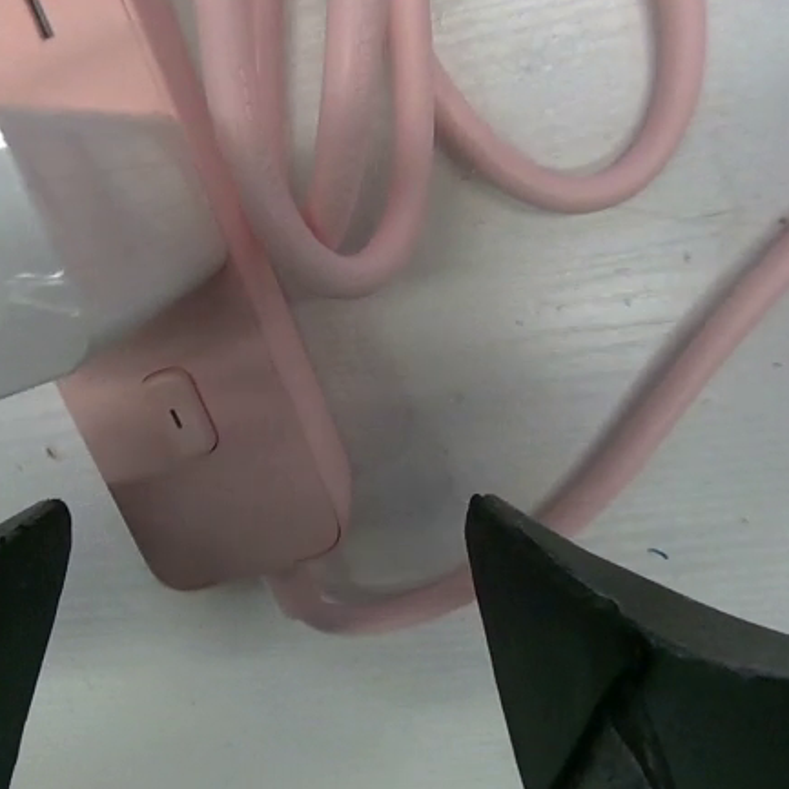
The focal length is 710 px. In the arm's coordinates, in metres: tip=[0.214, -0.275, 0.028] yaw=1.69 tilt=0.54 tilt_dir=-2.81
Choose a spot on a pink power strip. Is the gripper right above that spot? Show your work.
Pink power strip: pixel (39, 28)
Going straight down, the gripper lands at: (269, 507)
Error right in the picture ≈ -0.035 m
Error up in the picture ≈ 0.089 m
Picture right, in the arm's axes = (cos(yaw), sin(yaw)) = (cos(1.69), sin(1.69)) = (-0.119, 0.993)
Picture up, in the arm's axes = (-sin(yaw), cos(yaw)) = (-0.993, -0.119)
Move = error right * picture right + error up * picture up = -0.035 * (-0.119, 0.993) + 0.089 * (-0.993, -0.119) = (-0.084, -0.045) m
New position = tip + move = (0.214, -0.275) + (-0.084, -0.045) = (0.130, -0.320) m
Length of the move = sqrt((-0.084)^2 + (-0.045)^2) = 0.095 m
Lined up (within 0.02 m)? 0.095 >= 0.02, so no
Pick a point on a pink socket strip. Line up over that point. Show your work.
Pink socket strip: pixel (303, 243)
Going straight down, the gripper lands at: (269, 507)
Error right in the picture ≈ 0.011 m
Error up in the picture ≈ 0.057 m
Picture right, in the arm's axes = (cos(yaw), sin(yaw)) = (cos(1.69), sin(1.69)) = (-0.119, 0.993)
Picture up, in the arm's axes = (-sin(yaw), cos(yaw)) = (-0.993, -0.119)
Move = error right * picture right + error up * picture up = 0.011 * (-0.119, 0.993) + 0.057 * (-0.993, -0.119) = (-0.058, 0.004) m
New position = tip + move = (0.214, -0.275) + (-0.058, 0.004) = (0.156, -0.271) m
Length of the move = sqrt((-0.058)^2 + 0.004^2) = 0.058 m
Lined up already (within 0.02 m)? 0.058 >= 0.02, so no
